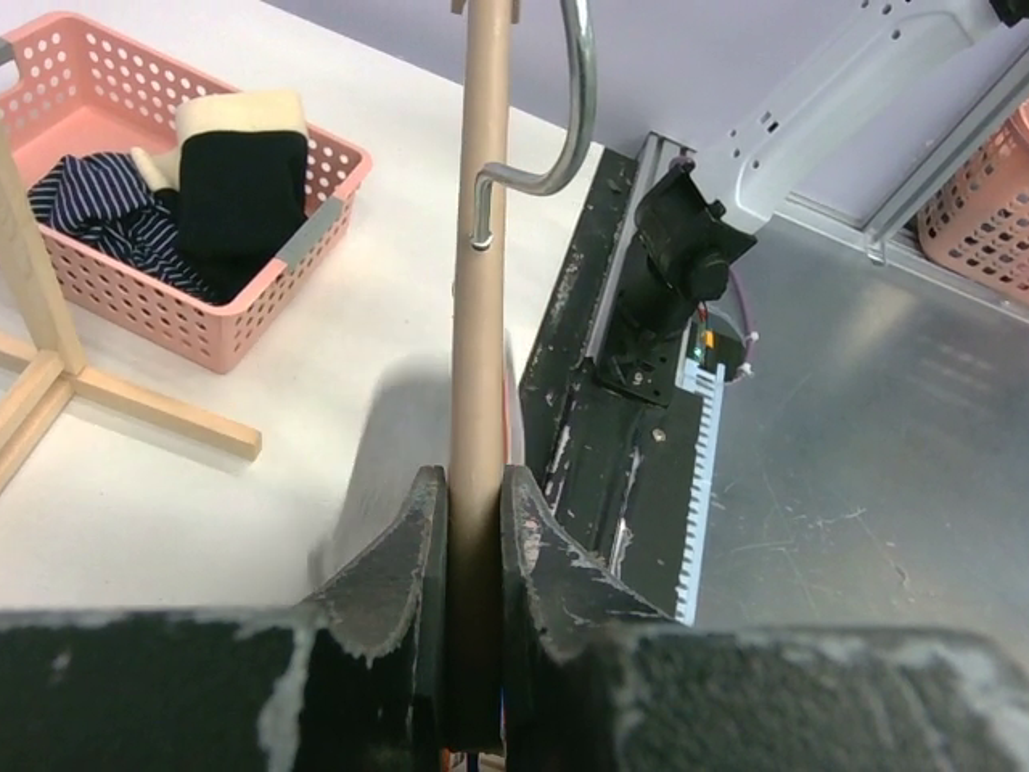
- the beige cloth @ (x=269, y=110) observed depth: 52.4 centimetres
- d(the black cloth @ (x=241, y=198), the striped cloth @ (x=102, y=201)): 9.7 centimetres
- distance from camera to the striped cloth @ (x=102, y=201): 49.0 centimetres
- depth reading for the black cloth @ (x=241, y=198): 50.1 centimetres
